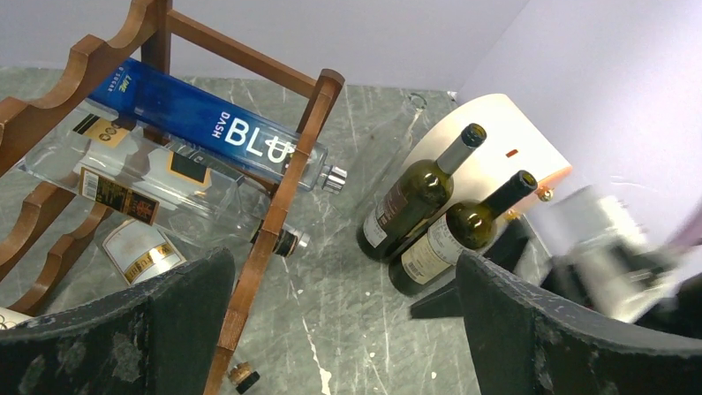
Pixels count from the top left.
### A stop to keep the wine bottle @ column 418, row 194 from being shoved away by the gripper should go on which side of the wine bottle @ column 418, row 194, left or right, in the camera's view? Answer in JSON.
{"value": "right"}

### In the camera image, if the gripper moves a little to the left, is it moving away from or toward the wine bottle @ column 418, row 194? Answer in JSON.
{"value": "away from"}

